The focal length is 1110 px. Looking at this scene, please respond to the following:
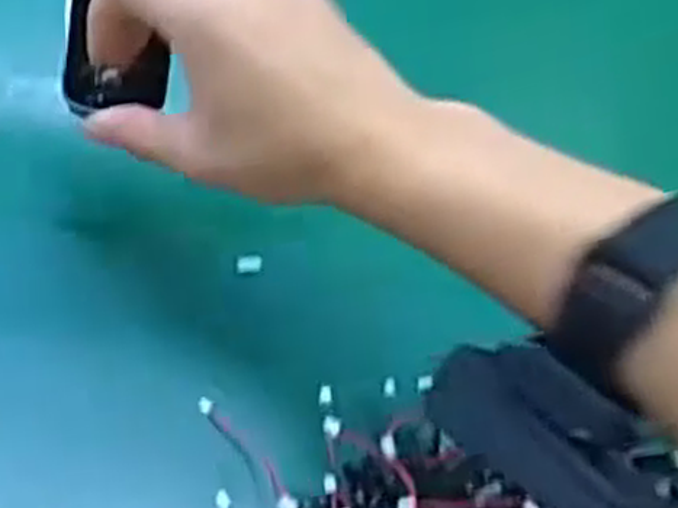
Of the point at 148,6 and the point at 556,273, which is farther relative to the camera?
the point at 148,6

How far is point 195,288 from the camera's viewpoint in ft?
1.558

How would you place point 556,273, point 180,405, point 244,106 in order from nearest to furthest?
point 556,273
point 244,106
point 180,405

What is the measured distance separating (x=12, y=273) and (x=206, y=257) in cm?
8.5

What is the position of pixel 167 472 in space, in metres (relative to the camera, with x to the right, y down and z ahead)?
(-0.064, 0.082, 0.417)

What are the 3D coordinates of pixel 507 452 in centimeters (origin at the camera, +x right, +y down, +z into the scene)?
(4.8, 5.9, 36.1)

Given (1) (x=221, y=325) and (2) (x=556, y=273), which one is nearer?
(2) (x=556, y=273)

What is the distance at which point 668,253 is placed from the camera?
34.0 centimetres

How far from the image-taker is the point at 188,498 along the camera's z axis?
41.1 centimetres

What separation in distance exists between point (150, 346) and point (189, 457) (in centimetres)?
5.4

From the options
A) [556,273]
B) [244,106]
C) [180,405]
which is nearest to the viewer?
[556,273]

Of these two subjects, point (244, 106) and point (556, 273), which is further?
point (244, 106)

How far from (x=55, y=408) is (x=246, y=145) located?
0.422 ft

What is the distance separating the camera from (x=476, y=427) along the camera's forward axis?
364 mm

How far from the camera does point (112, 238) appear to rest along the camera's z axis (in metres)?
0.483

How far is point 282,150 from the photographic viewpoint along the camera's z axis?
0.387 m

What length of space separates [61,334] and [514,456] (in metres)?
0.185

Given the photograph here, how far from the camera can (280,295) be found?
0.475 m

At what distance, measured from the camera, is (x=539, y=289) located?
0.356 m

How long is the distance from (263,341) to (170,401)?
0.156ft

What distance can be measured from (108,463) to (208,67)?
15.3cm

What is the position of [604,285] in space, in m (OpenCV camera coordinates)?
(0.072, 0.008, 0.345)

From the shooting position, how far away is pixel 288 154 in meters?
0.387
